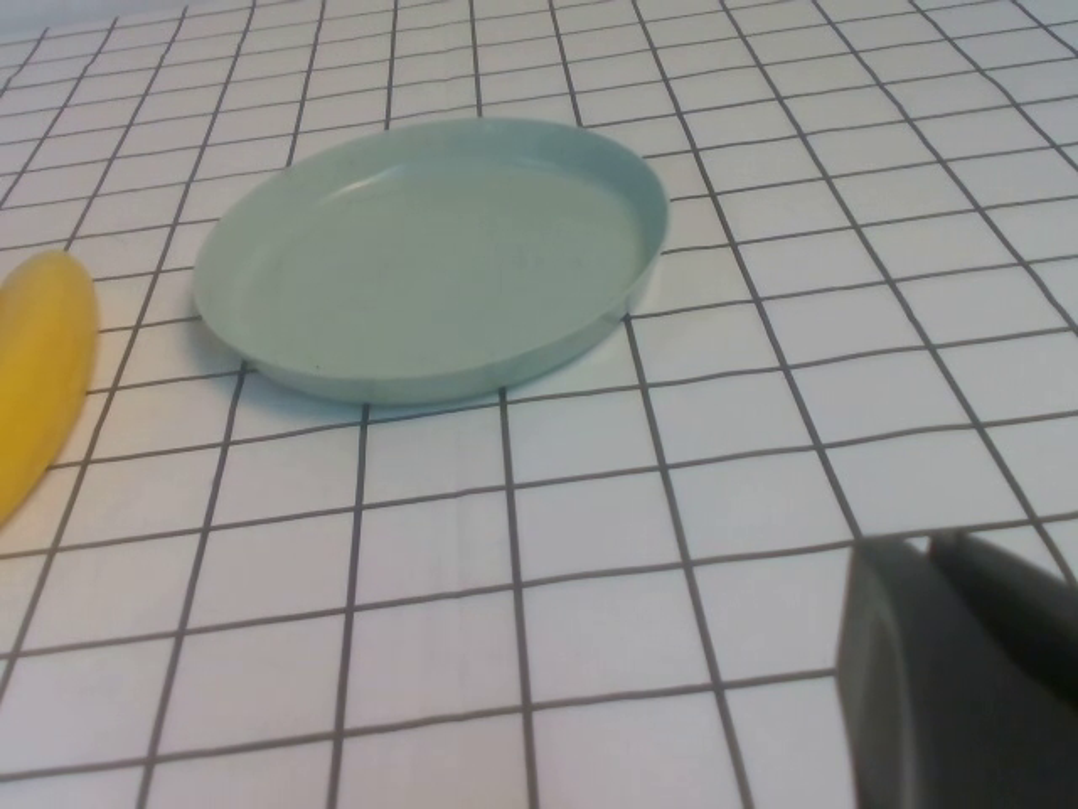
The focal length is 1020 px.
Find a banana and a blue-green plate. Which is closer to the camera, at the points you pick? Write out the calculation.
Banana: pixel (46, 299), depth ≈ 37.6 cm
Blue-green plate: pixel (432, 262), depth ≈ 41.8 cm
Comparison: 37.6 < 41.8
Answer: banana
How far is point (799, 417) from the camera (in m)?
0.33
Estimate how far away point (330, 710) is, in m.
0.27
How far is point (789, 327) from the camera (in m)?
0.37
